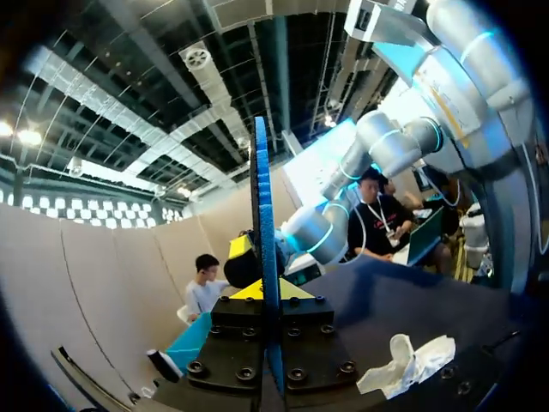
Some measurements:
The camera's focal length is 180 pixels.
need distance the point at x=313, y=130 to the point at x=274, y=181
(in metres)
5.091
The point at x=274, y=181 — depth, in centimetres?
253.3
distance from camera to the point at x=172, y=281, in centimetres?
211.8
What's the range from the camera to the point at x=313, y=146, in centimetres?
194.3
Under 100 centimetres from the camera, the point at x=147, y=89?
No
